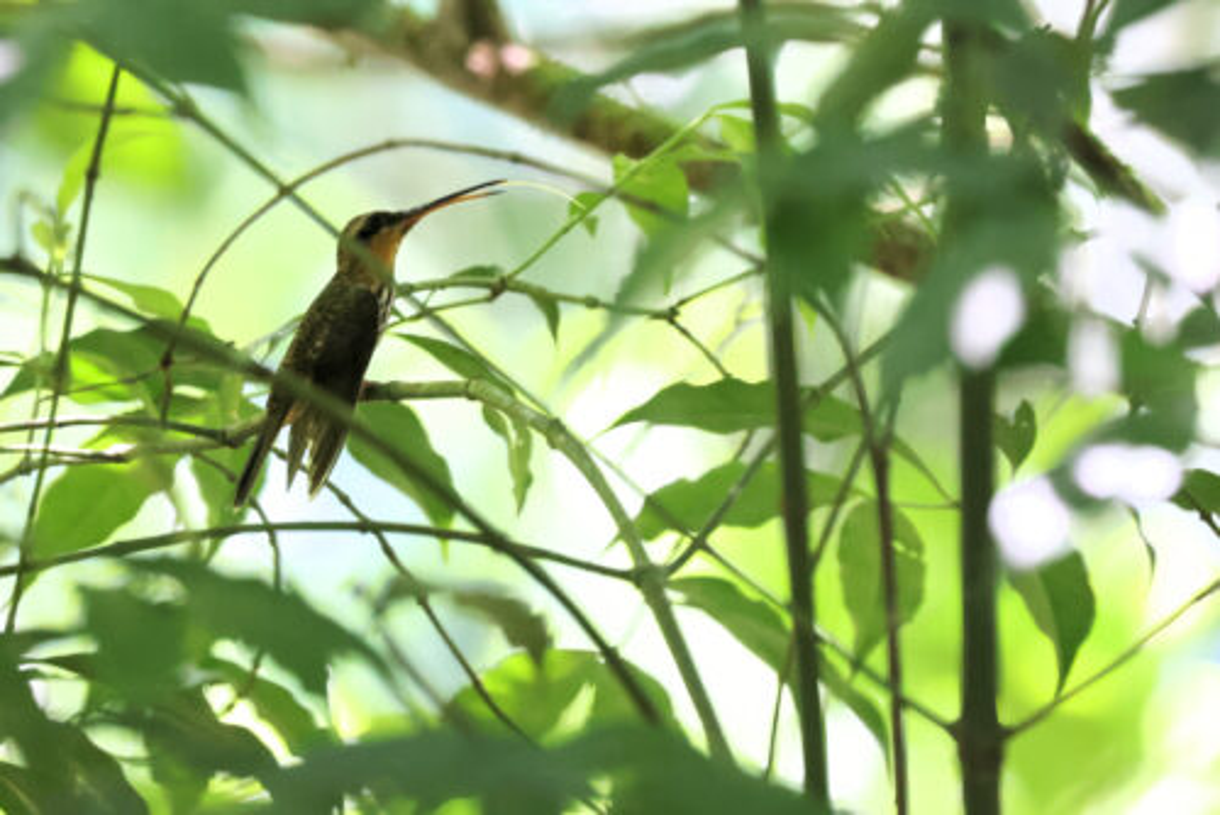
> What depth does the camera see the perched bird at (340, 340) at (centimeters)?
77.3
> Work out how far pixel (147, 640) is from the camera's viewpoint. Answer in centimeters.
38.4
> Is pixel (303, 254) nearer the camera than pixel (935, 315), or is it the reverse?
pixel (935, 315)
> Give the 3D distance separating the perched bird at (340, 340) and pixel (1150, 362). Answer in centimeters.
42.9
